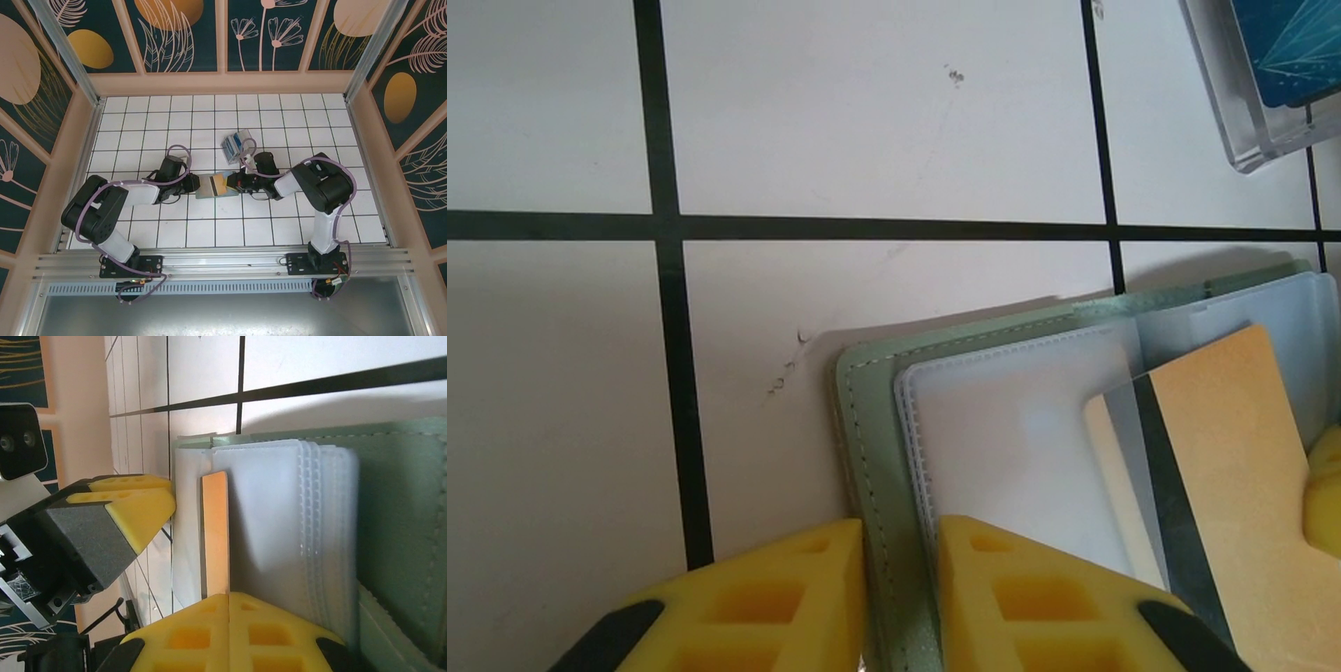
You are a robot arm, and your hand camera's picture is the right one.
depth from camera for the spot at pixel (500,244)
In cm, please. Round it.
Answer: 7 cm.
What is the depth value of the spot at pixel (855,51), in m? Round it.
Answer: 0.10 m.
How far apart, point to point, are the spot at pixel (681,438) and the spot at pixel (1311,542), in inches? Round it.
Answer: 6 in.
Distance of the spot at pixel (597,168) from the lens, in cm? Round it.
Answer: 8 cm.
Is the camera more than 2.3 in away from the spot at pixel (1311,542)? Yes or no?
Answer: Yes.
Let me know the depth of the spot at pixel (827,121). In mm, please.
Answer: 98 mm.
